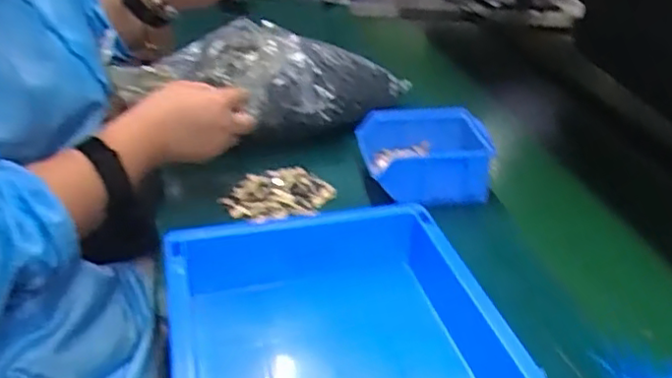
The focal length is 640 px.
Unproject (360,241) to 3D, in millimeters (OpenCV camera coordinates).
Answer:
(22, 44, 549)

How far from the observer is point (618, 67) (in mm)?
1049

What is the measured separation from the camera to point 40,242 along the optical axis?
1.849 ft

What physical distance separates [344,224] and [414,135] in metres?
0.24

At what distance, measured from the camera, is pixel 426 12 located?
158.8 cm

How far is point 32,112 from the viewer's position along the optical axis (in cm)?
62.7

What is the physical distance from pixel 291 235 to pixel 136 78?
1.126ft

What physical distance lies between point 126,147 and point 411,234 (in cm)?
29.3

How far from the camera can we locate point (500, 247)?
67.1cm

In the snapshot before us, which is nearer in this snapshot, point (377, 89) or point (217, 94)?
point (217, 94)

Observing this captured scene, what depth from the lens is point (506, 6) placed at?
1673 mm

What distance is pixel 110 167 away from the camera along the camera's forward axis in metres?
0.65

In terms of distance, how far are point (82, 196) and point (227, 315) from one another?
0.605ft

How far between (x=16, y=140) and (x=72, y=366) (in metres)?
0.22

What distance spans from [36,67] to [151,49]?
0.29 metres

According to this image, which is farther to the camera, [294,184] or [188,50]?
[188,50]

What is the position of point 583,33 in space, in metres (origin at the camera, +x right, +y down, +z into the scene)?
(0.434, -0.272, 1.064)

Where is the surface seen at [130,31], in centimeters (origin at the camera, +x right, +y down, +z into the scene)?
(-27.8, -21.6, 91.5)

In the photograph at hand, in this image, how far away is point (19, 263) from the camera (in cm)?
55.1

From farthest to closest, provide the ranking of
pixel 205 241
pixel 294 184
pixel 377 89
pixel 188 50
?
1. pixel 377 89
2. pixel 188 50
3. pixel 294 184
4. pixel 205 241

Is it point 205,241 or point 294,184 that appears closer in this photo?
point 205,241

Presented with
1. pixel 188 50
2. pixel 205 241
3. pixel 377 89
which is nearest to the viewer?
pixel 205 241

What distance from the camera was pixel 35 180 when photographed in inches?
23.10
